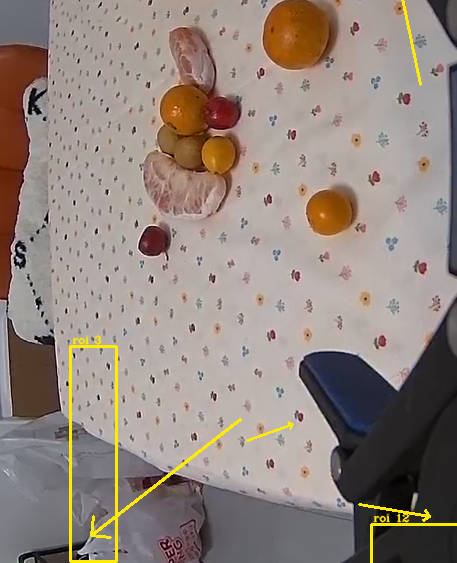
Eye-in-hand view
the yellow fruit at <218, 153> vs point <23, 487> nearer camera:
the yellow fruit at <218, 153>
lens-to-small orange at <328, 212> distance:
28.8 cm
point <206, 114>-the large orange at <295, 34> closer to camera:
the large orange at <295, 34>
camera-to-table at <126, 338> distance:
50.2 cm
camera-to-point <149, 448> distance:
47.2 cm
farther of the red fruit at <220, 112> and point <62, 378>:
point <62, 378>
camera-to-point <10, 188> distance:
96.5 cm
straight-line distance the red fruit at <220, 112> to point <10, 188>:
73.1 cm
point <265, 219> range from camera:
35.2 cm
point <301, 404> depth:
32.9 cm
